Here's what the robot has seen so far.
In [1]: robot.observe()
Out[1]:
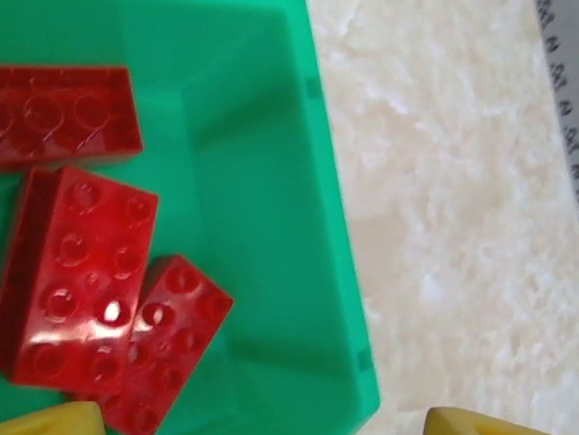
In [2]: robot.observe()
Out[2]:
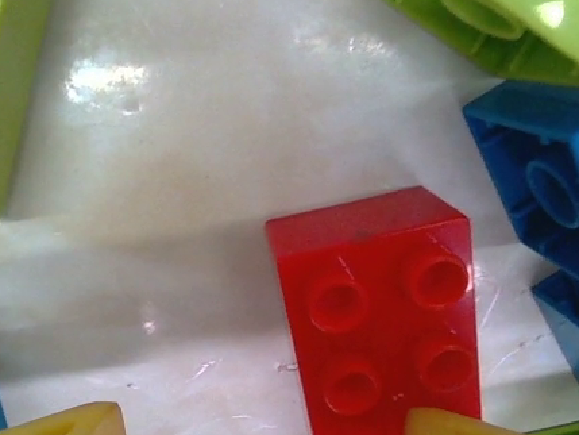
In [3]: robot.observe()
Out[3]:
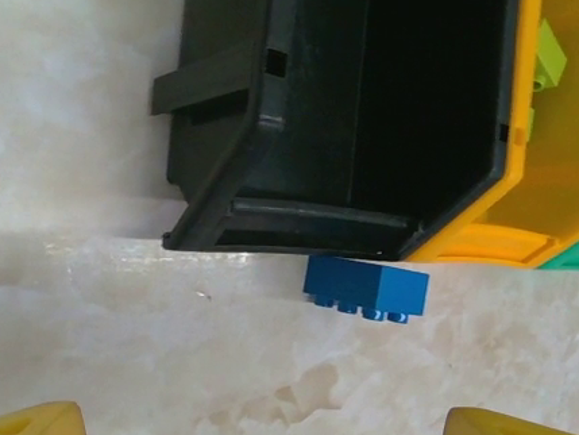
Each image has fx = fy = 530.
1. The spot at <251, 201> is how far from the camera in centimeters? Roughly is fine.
Around 18 centimetres
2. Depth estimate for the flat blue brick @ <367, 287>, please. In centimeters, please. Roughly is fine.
Around 23 centimetres
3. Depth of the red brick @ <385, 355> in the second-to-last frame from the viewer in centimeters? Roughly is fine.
Around 9 centimetres
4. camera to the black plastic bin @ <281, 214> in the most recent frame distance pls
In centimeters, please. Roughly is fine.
Around 19 centimetres
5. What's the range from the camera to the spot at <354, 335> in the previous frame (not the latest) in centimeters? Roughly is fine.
Around 9 centimetres
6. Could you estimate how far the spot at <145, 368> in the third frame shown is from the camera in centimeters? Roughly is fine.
Around 21 centimetres
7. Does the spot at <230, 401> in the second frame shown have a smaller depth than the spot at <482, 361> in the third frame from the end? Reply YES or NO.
YES
